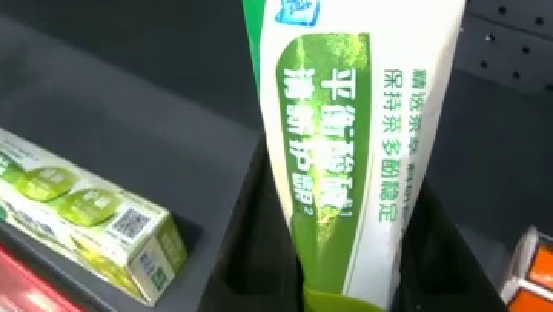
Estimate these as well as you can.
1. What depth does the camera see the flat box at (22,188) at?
28.6 centimetres
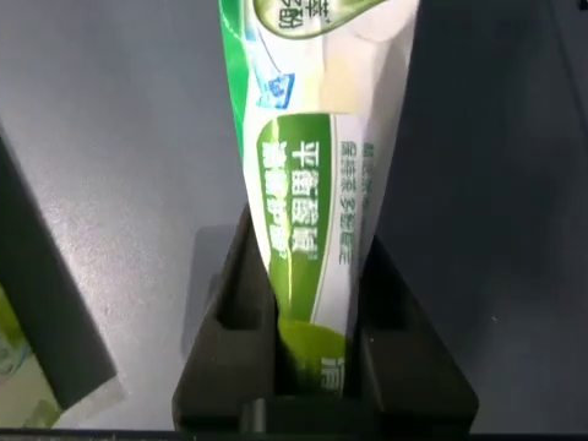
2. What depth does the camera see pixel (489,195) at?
18.2 centimetres
